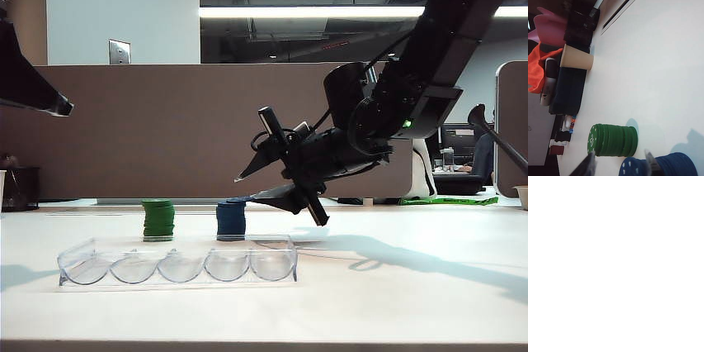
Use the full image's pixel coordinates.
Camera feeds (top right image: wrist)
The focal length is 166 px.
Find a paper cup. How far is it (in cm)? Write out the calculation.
Pixel: (577, 59)
Edges: (562, 55), (592, 62)
Size in the image = √((592 - 562)² + (62 - 55)²) = 31 px
True size ≈ 9.4 cm
Distance = focal length · true size / size in the image = 166 · 9.4 / 31 = 50.3 cm
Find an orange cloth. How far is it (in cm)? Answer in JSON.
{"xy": [535, 73], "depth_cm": 60.4}
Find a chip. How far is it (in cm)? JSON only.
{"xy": [630, 169], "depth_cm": 11.9}
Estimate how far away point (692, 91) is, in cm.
15.1
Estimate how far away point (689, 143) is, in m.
0.14
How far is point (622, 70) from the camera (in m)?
0.31
